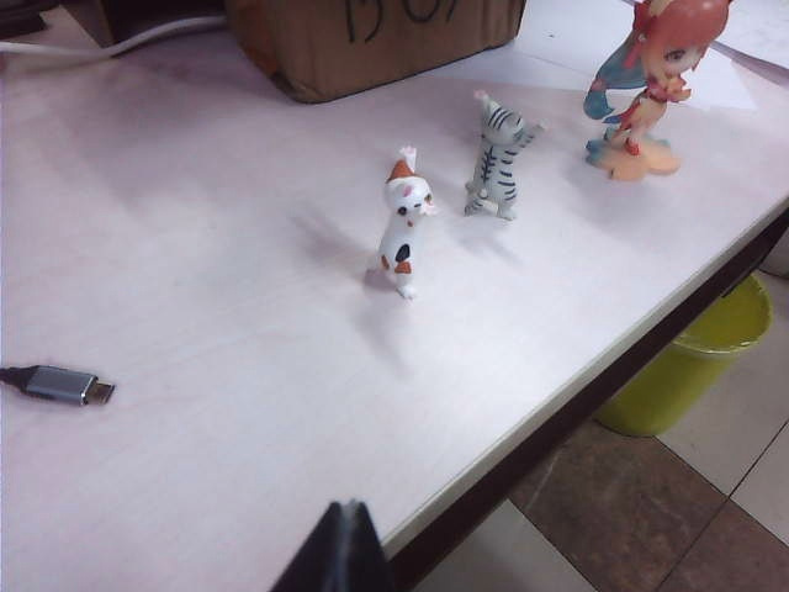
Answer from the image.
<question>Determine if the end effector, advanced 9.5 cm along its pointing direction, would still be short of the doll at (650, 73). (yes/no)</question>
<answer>yes</answer>
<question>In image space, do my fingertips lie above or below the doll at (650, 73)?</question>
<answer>below</answer>
